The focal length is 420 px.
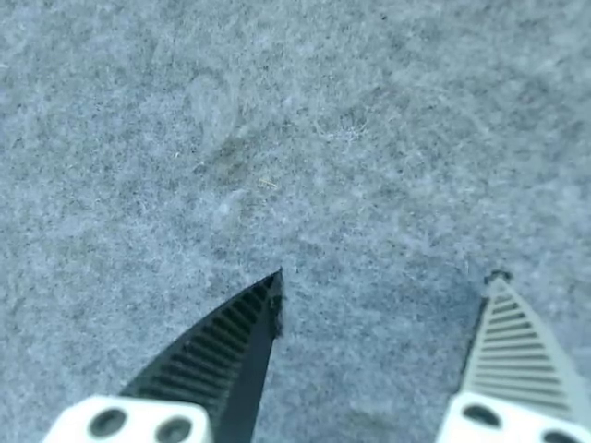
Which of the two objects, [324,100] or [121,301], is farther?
[121,301]

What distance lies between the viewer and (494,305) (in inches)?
3.72

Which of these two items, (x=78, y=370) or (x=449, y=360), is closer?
(x=449, y=360)

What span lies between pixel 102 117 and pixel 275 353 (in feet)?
0.365

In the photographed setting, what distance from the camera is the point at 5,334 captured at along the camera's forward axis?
174 mm

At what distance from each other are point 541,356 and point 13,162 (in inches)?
7.82

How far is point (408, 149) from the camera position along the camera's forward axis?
0.416 feet

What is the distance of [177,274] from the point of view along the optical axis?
14.9 cm

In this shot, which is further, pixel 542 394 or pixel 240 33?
pixel 240 33

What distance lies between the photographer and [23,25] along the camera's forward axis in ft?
0.585

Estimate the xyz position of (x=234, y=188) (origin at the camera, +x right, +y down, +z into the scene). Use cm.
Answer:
(-2.1, -1.1, 14.3)

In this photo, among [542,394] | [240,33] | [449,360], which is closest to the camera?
[542,394]

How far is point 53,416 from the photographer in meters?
0.165

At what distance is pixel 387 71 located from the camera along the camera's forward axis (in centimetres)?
12.9

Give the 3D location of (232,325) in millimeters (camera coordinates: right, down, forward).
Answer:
(-16, 26, 105)

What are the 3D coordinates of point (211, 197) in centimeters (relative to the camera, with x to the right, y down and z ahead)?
(-2.9, -0.8, 14.6)

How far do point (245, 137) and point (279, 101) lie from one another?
0.017 meters

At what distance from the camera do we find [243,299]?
0.380ft

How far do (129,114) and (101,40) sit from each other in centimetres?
3.4

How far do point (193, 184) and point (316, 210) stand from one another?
1.82 inches

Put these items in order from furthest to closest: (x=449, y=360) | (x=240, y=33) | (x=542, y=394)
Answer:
1. (x=240, y=33)
2. (x=449, y=360)
3. (x=542, y=394)

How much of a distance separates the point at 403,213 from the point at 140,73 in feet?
0.362

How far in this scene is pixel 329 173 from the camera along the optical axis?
0.134 metres
